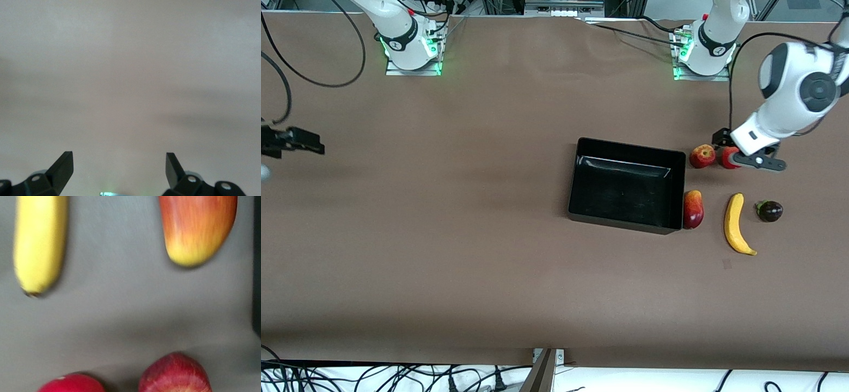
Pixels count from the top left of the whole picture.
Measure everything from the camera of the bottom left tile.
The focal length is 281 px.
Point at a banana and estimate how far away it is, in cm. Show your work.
Pixel: (41, 221)
Opposite edges: (15, 225), (67, 225)
Apparent size = 67 − 15 = 52 px
Actual size ≈ 4.2 cm
Depth = focal length × actual size / apparent size = 281 × 4.2 / 52 = 22.7 cm
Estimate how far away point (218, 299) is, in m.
0.273
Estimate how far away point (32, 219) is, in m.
0.219
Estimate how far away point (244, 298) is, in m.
0.273
